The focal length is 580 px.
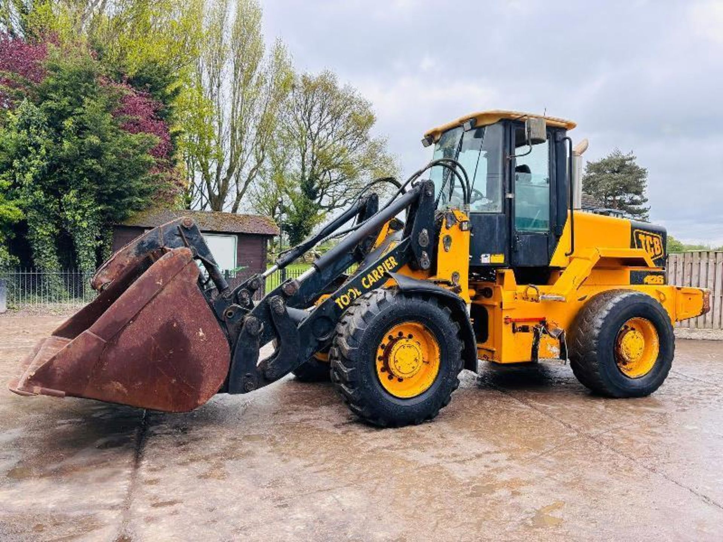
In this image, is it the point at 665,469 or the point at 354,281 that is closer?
the point at 665,469

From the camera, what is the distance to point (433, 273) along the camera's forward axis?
5.24 m

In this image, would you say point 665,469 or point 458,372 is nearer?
point 665,469

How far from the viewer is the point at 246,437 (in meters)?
4.40

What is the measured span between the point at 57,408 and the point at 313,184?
26144 millimetres

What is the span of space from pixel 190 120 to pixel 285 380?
2376 centimetres

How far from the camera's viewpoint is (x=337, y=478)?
11.7 ft

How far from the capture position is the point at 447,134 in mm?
6117

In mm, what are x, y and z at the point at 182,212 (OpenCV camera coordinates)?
(-5954, -1951, 19234)

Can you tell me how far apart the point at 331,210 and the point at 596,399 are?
25.7 meters

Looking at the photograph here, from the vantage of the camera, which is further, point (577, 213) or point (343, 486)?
point (577, 213)

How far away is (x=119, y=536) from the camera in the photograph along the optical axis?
2.81 m

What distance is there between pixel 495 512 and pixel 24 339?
8982 millimetres

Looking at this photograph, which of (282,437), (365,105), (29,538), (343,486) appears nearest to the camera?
(29,538)

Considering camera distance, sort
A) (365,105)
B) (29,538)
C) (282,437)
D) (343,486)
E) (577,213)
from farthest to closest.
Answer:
(365,105)
(577,213)
(282,437)
(343,486)
(29,538)

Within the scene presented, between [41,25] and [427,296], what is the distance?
62.8ft

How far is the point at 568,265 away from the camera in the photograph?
5879 millimetres

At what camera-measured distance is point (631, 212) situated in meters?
39.1

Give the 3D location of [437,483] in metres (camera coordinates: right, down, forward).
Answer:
(0.46, 1.30, 3.52)

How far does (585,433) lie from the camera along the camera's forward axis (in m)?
4.54

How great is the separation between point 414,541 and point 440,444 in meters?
1.46

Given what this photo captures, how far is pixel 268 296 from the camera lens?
439 cm

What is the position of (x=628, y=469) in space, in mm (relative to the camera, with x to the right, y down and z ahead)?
(1744, 1296, 3768)
